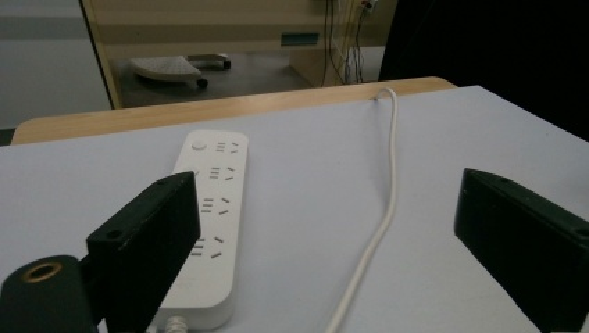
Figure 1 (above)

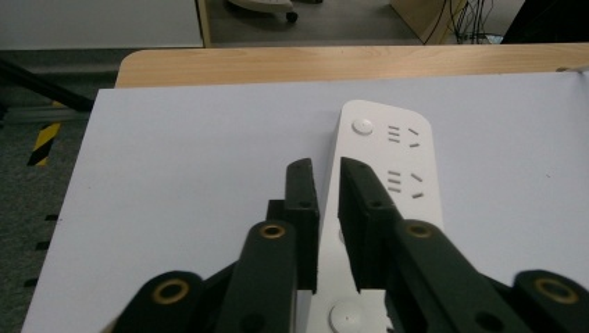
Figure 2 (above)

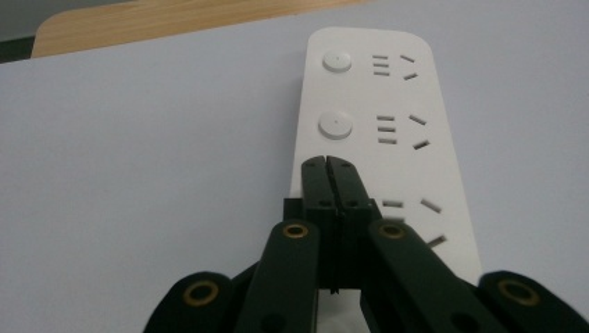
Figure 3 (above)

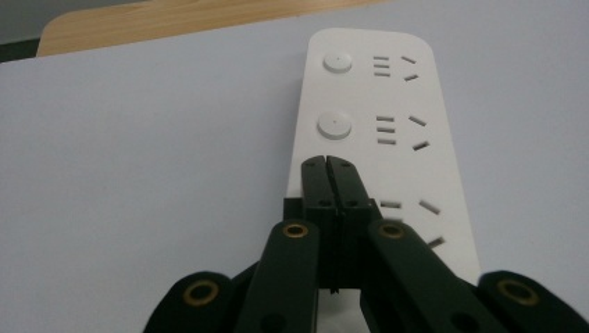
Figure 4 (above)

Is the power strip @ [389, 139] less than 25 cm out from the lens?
Yes.
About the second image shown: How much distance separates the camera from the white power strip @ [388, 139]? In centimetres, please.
From where the picture was taken, the white power strip @ [388, 139] is about 20.8 cm away.
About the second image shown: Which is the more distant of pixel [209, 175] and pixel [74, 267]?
Seen from the camera, of pixel [209, 175] and pixel [74, 267] the further one is pixel [209, 175].
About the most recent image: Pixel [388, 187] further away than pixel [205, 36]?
No.
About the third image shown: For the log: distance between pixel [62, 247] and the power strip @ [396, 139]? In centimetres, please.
A string stretched from pixel [62, 247] to the power strip @ [396, 139] would measure 15.6 cm.
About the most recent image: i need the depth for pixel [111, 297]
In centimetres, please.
The distance from the camera to pixel [111, 297] is 12.3 cm.
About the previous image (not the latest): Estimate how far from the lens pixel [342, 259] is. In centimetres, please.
The picture puts pixel [342, 259] at a depth of 7.8 cm.
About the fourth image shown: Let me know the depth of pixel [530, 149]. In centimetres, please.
In camera coordinates, pixel [530, 149] has a depth of 16.4 cm.
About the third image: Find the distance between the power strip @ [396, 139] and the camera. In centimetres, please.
Seen from the camera, the power strip @ [396, 139] lies at a depth of 13.0 cm.
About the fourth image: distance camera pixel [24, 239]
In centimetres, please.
Looking through the camera, pixel [24, 239] is about 13.7 cm away.
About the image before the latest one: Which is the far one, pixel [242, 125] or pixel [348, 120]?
Between pixel [242, 125] and pixel [348, 120], the one lying at greater depth is pixel [242, 125].
